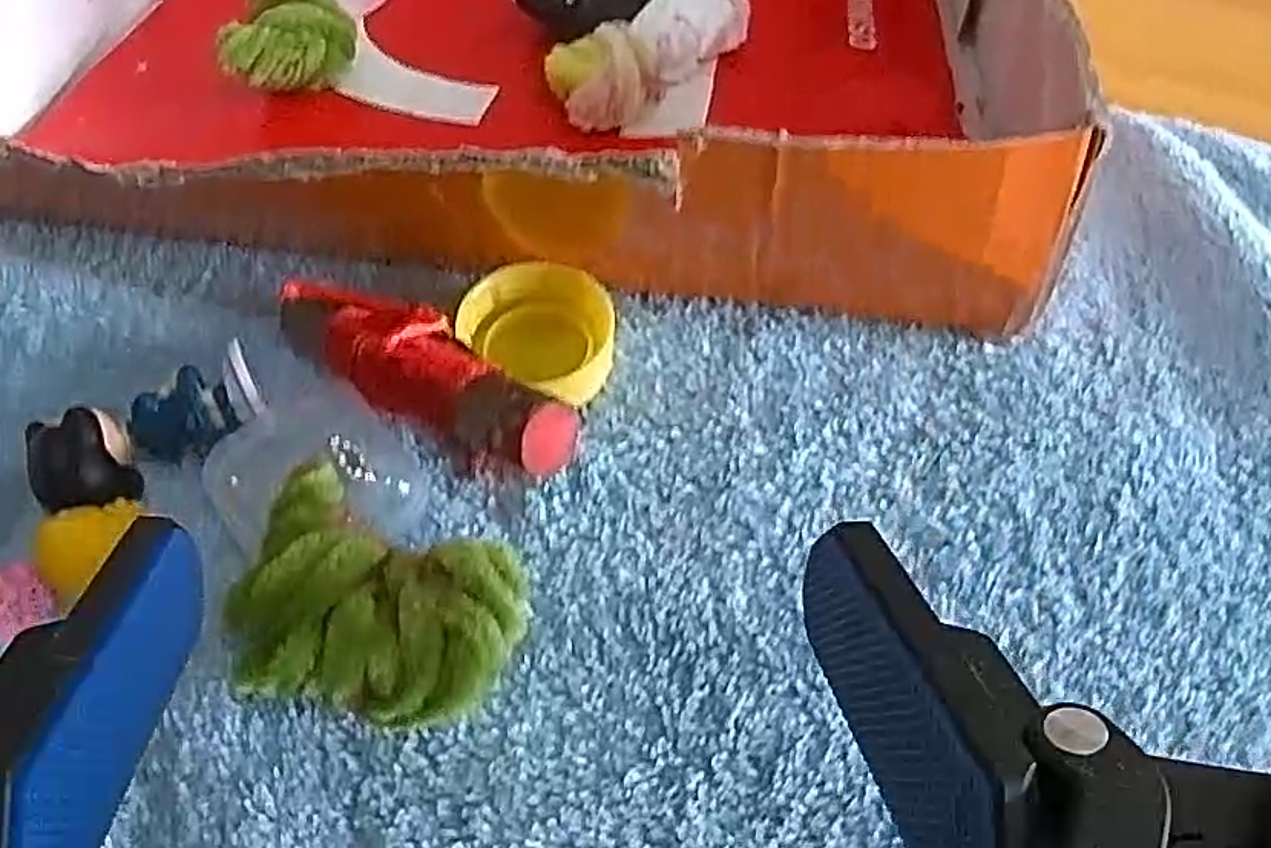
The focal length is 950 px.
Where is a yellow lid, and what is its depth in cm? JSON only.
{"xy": [534, 319], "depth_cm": 18.9}
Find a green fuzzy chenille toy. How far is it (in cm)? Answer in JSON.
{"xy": [338, 617], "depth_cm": 13.0}
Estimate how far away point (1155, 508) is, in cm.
14.5
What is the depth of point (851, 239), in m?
0.16
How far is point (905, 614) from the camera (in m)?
0.09
